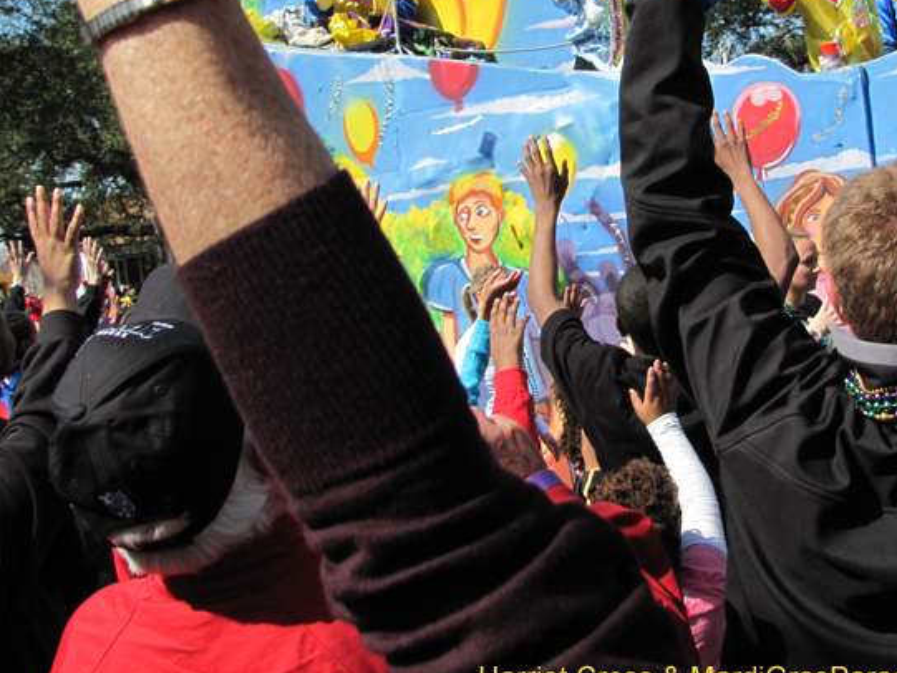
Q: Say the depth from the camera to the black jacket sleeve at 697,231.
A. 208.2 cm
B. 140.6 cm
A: B. 140.6 cm
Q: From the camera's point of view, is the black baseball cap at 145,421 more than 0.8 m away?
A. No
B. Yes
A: B. Yes
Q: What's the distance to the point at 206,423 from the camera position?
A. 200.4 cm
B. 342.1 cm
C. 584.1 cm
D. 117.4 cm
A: D. 117.4 cm
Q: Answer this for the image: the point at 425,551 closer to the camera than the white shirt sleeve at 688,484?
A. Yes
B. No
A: A. Yes
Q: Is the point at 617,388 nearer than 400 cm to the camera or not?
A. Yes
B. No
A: A. Yes
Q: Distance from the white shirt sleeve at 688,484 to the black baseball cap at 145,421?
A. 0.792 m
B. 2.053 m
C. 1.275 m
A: A. 0.792 m
